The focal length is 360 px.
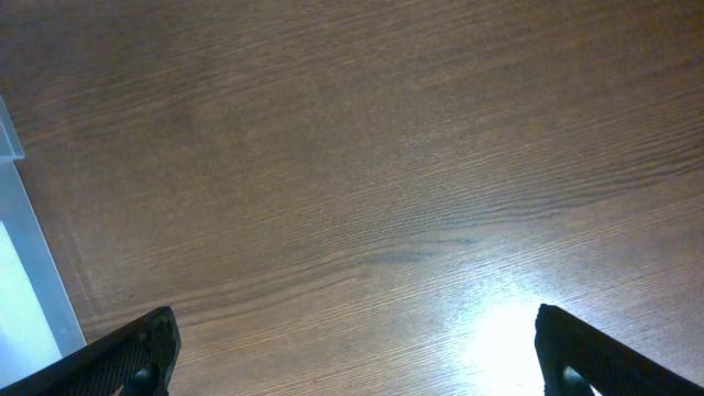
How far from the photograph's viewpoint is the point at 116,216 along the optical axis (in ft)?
0.913

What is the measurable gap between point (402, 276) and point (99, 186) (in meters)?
0.251

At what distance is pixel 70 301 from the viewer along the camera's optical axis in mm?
280

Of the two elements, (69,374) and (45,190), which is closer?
(69,374)

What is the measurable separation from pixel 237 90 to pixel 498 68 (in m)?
0.211

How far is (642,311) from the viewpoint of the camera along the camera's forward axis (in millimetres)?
312

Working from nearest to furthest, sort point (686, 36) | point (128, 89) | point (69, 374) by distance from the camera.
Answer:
1. point (69, 374)
2. point (128, 89)
3. point (686, 36)

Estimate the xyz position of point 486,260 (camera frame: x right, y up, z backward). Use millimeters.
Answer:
(116, -53, -300)

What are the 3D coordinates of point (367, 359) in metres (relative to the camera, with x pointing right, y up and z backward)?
(0.016, -0.137, -0.299)

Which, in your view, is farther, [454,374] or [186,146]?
[454,374]

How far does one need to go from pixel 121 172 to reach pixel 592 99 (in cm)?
38.6

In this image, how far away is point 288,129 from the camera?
282 millimetres

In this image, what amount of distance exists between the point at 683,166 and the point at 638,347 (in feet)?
0.534

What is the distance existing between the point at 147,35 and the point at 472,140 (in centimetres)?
26.7

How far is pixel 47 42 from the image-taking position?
10.49 inches

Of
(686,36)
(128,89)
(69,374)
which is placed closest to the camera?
(69,374)

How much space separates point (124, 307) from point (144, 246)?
5.2 centimetres

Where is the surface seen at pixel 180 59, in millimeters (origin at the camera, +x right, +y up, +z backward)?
(-129, 105, -273)

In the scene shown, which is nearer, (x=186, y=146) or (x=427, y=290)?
(x=186, y=146)

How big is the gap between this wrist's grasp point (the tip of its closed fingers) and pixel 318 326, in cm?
21.4

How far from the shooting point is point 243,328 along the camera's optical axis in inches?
11.45

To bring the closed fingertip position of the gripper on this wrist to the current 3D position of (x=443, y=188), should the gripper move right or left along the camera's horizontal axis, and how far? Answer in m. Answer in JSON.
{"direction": "right", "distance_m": 0.078}

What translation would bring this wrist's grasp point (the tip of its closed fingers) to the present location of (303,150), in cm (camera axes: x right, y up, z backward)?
(-3.6, 7.2, -18.9)

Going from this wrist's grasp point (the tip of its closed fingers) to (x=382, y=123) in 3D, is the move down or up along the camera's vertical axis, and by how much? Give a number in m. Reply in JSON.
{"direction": "up", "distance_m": 0.093}

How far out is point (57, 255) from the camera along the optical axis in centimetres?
27.7

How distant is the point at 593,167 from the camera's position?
30.0 centimetres

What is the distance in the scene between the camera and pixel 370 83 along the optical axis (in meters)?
0.283
